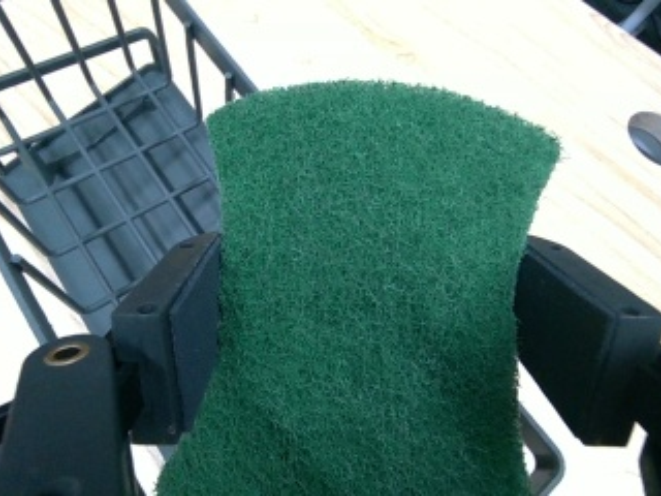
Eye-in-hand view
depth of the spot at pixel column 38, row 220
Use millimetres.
It's 198 millimeters away.
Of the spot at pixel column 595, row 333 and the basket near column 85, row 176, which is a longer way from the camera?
It's the basket near column 85, row 176.
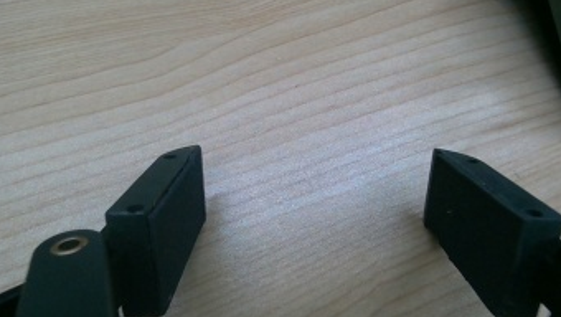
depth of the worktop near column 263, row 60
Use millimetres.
It's 140 millimeters away.
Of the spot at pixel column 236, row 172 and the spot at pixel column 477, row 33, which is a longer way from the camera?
It's the spot at pixel column 477, row 33.
